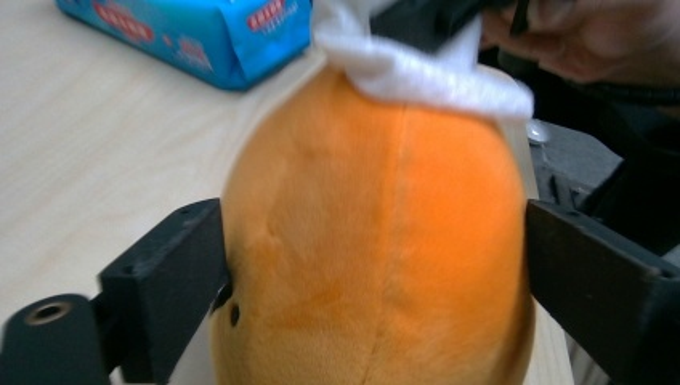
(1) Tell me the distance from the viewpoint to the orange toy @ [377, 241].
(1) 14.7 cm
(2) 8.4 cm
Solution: (2) 8.4 cm
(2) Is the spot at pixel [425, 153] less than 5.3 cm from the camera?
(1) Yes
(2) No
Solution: (2) No
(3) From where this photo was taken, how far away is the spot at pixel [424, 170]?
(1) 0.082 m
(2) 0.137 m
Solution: (1) 0.082 m
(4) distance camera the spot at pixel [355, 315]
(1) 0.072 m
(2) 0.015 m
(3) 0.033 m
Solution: (1) 0.072 m
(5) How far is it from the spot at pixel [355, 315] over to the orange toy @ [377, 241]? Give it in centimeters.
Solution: 1.9 cm
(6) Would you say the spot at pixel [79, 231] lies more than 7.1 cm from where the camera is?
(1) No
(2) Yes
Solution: (2) Yes
